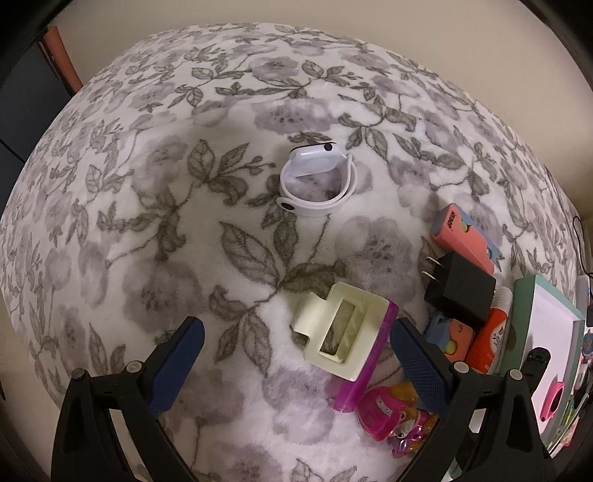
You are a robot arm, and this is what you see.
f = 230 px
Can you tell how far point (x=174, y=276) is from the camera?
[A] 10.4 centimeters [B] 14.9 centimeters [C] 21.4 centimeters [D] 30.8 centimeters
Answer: B
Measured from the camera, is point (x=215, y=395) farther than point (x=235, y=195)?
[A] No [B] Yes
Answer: A
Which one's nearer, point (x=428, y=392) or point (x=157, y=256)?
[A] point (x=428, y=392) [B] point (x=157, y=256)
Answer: A
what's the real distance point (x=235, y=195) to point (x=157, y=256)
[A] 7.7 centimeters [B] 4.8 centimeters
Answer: A
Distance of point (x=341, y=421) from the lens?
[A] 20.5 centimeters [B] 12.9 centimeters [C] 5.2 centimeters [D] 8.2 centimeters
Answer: B
